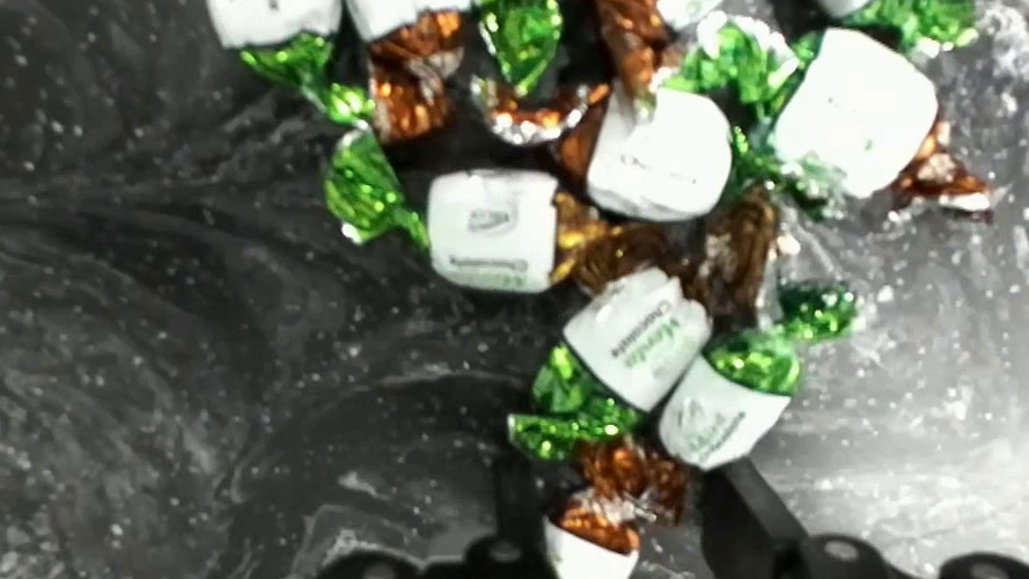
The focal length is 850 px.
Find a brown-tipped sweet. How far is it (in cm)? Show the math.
Location: (936, 182)
Edge pixels: (914, 158), (991, 209)
Apparent size = √((991 − 914)² + (209 − 158)²) = 92 px
Actual size ≈ 1.5 cm
Depth = focal length × actual size ÷ apparent size = 850 × 1.5 ÷ 92 = 13.9 cm
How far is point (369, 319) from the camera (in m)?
0.16
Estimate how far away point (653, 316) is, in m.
0.14
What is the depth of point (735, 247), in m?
0.14
